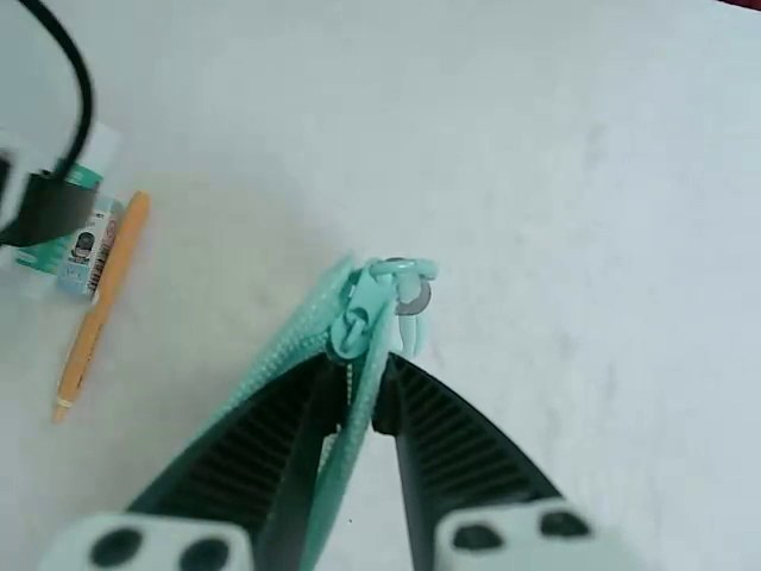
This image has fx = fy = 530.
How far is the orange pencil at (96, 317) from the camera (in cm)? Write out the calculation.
Real size: about 13.3 cm
Opposite edges: (59, 420), (142, 192)
Size in the image = sqrt((142 - 59)^2 + (420 - 192)^2) = 243 px
Distance from the camera = focal length * real size / size in the image = 530 * 13.3 / 243 = 29.0 cm
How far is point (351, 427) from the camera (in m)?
0.131
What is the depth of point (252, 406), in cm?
11.1
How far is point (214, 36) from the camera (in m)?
0.325
